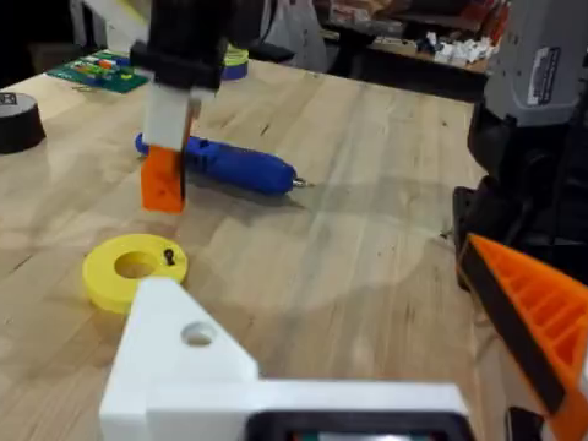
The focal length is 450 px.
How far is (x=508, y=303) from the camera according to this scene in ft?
0.590

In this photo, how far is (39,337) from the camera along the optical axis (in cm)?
32.3

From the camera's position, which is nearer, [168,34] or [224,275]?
[168,34]

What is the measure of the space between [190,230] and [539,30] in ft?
1.133

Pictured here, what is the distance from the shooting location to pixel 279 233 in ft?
1.566

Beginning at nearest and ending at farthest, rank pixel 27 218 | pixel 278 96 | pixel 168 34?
1. pixel 168 34
2. pixel 27 218
3. pixel 278 96

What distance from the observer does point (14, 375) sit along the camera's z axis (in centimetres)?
29.4

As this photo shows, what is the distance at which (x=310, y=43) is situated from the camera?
1516 millimetres

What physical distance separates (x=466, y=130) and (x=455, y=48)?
832 millimetres

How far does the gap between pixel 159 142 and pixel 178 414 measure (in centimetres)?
29.1

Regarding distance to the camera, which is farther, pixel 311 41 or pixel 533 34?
pixel 311 41

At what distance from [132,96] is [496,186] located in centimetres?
57.4

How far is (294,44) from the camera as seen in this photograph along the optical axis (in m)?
1.467

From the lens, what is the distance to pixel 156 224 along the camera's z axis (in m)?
0.457

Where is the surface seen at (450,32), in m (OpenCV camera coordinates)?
(0.537, -0.651, 1.606)

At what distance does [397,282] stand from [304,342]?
0.127m

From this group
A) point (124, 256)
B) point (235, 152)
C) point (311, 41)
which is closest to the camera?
point (124, 256)

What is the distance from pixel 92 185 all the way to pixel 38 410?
0.926ft

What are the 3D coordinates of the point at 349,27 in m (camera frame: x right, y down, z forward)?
(0.195, -0.685, 1.616)

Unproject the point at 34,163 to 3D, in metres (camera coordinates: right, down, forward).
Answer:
(-0.315, -0.070, 0.519)

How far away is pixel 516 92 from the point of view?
1.255 ft

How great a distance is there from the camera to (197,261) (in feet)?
1.379

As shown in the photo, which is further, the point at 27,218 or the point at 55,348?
the point at 27,218
